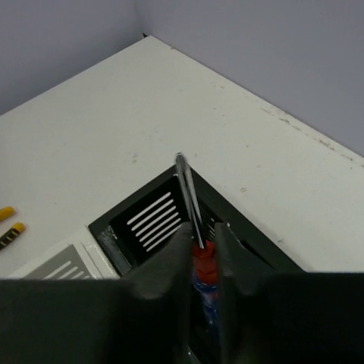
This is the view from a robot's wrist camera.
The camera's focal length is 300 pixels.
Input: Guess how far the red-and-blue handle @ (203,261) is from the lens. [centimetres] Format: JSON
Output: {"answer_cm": 14.3}
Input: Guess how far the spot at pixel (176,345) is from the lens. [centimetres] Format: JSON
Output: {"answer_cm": 7.1}
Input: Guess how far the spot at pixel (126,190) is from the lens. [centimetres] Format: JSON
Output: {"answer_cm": 44.3}
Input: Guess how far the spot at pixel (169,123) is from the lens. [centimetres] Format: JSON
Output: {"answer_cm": 51.6}
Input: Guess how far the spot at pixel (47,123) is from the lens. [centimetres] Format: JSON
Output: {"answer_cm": 57.5}
